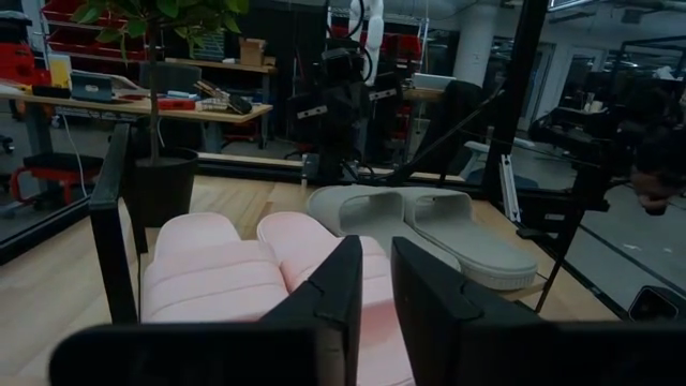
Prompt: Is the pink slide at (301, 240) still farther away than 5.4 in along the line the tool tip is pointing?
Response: Yep

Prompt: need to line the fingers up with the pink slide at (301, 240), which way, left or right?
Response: Left

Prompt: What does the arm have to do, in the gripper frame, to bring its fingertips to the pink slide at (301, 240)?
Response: Left by 2.1 in, then down by 4.1 in, then forward by 8.4 in

